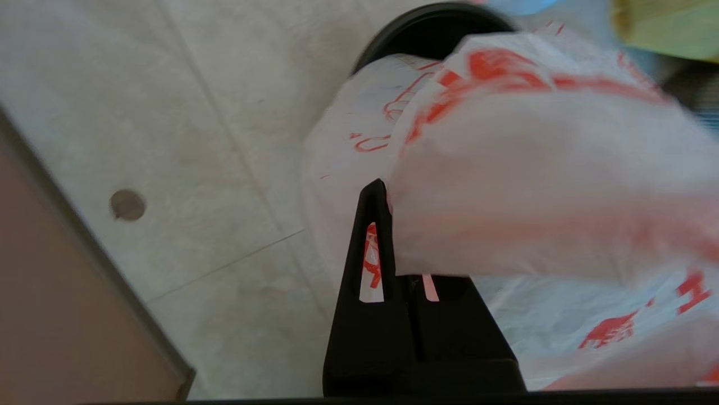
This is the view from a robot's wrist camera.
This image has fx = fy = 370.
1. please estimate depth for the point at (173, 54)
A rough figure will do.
Its depth is about 61 centimeters.
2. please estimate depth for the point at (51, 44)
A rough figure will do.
Its depth is about 57 centimeters.
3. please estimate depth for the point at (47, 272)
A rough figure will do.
Its depth is about 56 centimeters.
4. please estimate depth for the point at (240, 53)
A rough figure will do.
Its depth is about 63 centimeters.
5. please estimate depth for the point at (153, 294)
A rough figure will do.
Its depth is about 72 centimeters.
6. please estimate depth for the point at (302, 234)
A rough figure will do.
Its depth is about 73 centimeters.
